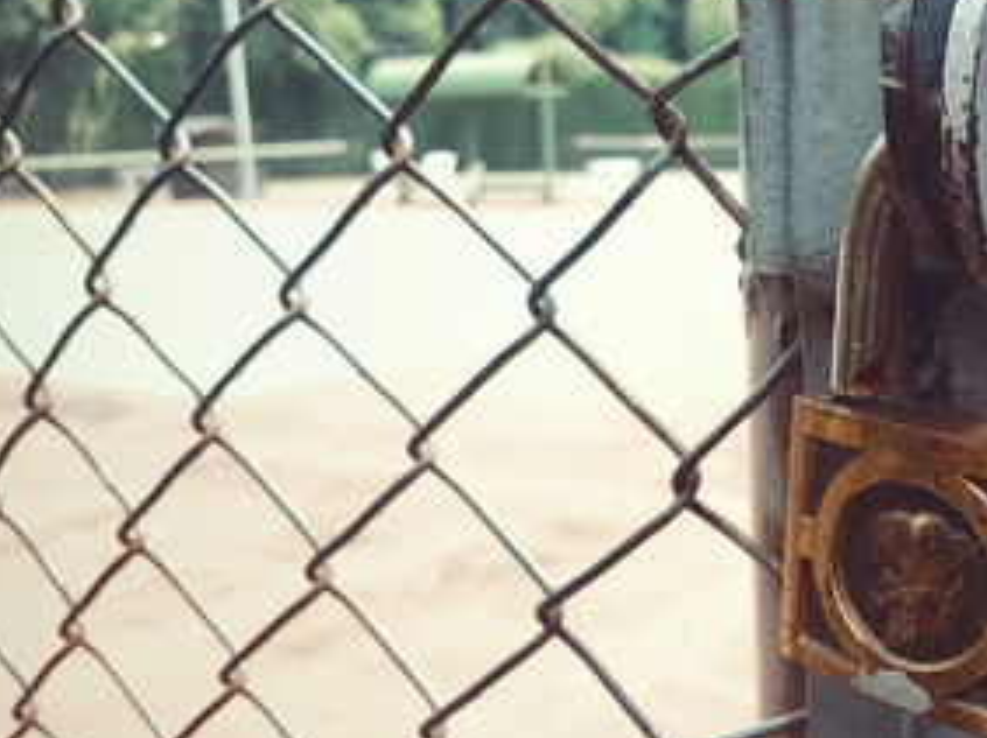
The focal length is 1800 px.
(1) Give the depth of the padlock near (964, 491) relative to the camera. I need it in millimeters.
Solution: approximately 274 mm
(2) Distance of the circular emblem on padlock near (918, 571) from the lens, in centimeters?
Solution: approximately 27.9 cm
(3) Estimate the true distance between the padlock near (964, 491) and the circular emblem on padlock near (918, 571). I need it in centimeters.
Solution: approximately 1.5 cm
